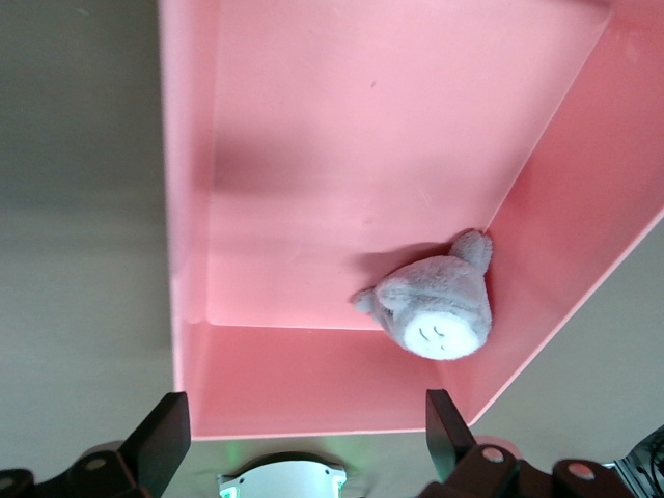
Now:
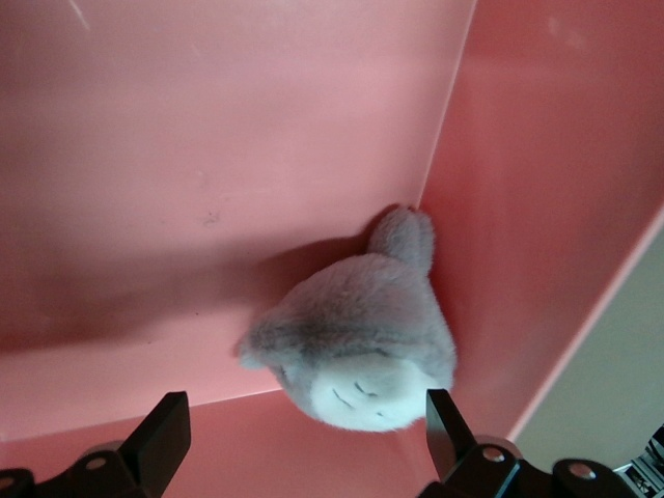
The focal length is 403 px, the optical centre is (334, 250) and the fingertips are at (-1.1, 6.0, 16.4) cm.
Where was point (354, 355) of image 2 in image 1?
[437, 311]
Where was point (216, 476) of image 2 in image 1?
[325, 371]
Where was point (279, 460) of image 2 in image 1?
[364, 370]
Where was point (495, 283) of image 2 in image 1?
[523, 287]
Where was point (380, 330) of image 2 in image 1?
[454, 300]
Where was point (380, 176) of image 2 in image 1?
[467, 211]
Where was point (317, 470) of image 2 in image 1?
[387, 380]
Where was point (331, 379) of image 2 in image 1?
[420, 322]
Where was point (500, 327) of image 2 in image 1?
[521, 312]
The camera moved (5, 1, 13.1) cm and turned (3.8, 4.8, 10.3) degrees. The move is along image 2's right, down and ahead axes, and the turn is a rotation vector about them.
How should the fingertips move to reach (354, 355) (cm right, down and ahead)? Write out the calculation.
Match in image 1: (437, 311)
Lens distortion: small
With the camera's turn undone = (437, 311) rotated by (-3.8, -4.8, -10.3) degrees = (414, 321)
Parallax in x = 414 − 354 = 60 px
Pixels from centre = 414 − 334 = 80 px
Depth = (focal length × move right − pixels from centre × move ahead) ÷ parallax = (403 × 5 − 80 × 13.1) ÷ 60 = (2015 − 1048) ÷ 60 = 967 ÷ 60 = 16.1 cm
Right of the camera = (x − centre x) × depth ÷ focal length = (354 − 334) × 16.1 ÷ 403 = 0.8 cm
Down from the camera = (y − centre y) × depth ÷ focal length = (355 − 250) × 16.1 ÷ 403 = 4.2 cm
From the fingertips = (right, down, depth) − fingertips = (0.8, 4.2, 16.1) − (-1.1, 6.0, 16.4) = (1.9, -1.8, -0.3) cm
Is that point where the fingertips would close? maybe
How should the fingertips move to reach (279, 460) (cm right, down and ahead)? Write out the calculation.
Match in image 1: (364, 370)
Lens distortion: small
With the camera's turn undone = (364, 370) rotated by (-3.8, -4.8, -10.3) degrees = (354, 394)
Parallax in x = 354 − 279 = 75 px
Pixels from centre = 354 − 334 = 20 px
Depth = (focal length × move right − pixels from centre × move ahead) ÷ parallax = (403 × 5 − 20 × 13.1) ÷ 75 = (2015 − 262) ÷ 75 = 1753 ÷ 75 = 23.4 cm
Right of the camera = (x − centre x) × depth ÷ focal length = (279 − 334) × 23.4 ÷ 403 = -3.2 cm
Down from the camera = (y − centre y) × depth ÷ focal length = (460 − 250) × 23.4 ÷ 403 = 12.2 cm
From the fingertips = (right, down, depth) − fingertips = (-3.2, 12.2, 23.4) − (-1.1, 6.0, 16.4) = (-2.1, 6.2, 7.0) cm
Is that point where the fingertips would close? no
